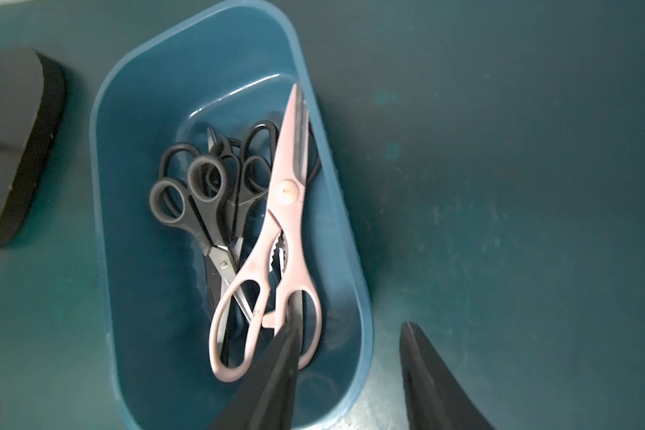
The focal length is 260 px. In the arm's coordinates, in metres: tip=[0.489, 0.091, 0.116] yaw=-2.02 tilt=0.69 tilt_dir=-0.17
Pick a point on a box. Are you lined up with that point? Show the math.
Box: at (100, 171)
Spot straight below the gripper: (360, 324)
Error right in the image ≈ -0.183 m
Error up in the image ≈ 0.083 m
Image right, in the arm's axes = (cos(yaw), sin(yaw)) = (cos(-2.02), sin(-2.02)) = (-0.434, -0.901)
Image up, in the arm's axes = (-sin(yaw), cos(yaw)) = (0.901, -0.434)
Move = error right × image right + error up × image up = -0.183 × (-0.434, -0.901) + 0.083 × (0.901, -0.434) = (0.154, 0.129) m
New position = tip + move = (0.489, 0.091) + (0.154, 0.129) = (0.643, 0.220) m
Length of the move = √(0.154² + 0.129²) = 0.201 m
Lined up (within 0.02 m)? 0.201 ≥ 0.02, so no
